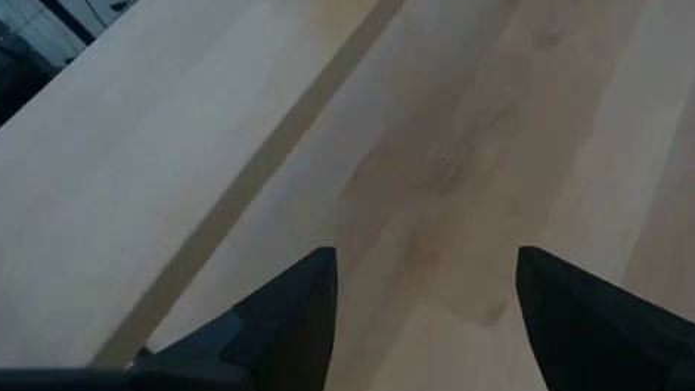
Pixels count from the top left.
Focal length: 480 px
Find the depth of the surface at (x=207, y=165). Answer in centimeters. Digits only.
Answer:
17.2
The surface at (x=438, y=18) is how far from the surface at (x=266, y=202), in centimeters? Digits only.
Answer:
22.4
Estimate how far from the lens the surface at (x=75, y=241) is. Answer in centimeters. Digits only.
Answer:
17.8
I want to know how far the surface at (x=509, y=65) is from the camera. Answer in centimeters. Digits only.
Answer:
35.0
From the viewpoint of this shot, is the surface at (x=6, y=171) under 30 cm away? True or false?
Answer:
true
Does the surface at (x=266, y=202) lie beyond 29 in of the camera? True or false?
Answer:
false
